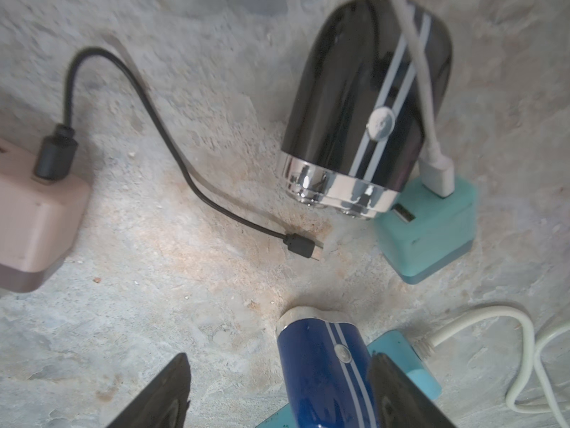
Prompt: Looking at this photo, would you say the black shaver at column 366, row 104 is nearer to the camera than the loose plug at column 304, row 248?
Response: Yes

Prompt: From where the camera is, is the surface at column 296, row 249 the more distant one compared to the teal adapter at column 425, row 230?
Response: Yes

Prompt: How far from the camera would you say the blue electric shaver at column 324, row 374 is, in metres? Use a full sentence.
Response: In this image, the depth of the blue electric shaver at column 324, row 374 is roughly 0.121m.

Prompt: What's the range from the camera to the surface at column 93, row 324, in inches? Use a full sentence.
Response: In this image, the depth of the surface at column 93, row 324 is roughly 5.3in.

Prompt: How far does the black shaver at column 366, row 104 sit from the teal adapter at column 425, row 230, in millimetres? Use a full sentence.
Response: The Euclidean distance from the teal adapter at column 425, row 230 to the black shaver at column 366, row 104 measures 59mm.

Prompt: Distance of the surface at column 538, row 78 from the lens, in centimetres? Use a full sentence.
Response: The estimated depth of the surface at column 538, row 78 from the camera is 13.1cm.

